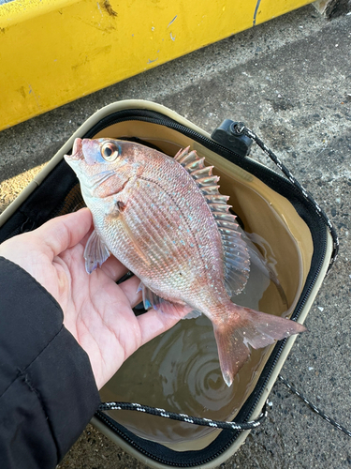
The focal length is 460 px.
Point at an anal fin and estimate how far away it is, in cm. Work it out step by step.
Pixel: (163, 304)
Edges: (138, 290), (196, 316)
Span in pixels = √((196 - 138)² + (316 - 290)²) = 64 px
True span ≈ 4.4 cm
Depth = focal length · true span / span in pixels = 460 · 4.4 / 64 = 31.6 cm
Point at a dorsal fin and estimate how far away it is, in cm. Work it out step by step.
Pixel: (221, 218)
Edges: (189, 146), (243, 287)
Span in pixels = √((243 - 189)² + (287 - 146)²) = 151 px
True span ≈ 10.0 cm
Depth = focal length · true span / span in pixels = 460 · 10.0 / 151 = 30.5 cm
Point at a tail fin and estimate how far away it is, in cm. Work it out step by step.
Pixel: (247, 336)
Edges: (218, 354), (288, 319)
Span in pixels = √((288 - 218)² + (354 - 319)²) = 78 px
True span ≈ 4.9 cm
Depth = focal length · true span / span in pixels = 460 · 4.9 / 78 = 28.9 cm
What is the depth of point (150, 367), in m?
0.353
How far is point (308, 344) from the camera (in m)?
0.379
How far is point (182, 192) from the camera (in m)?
0.291
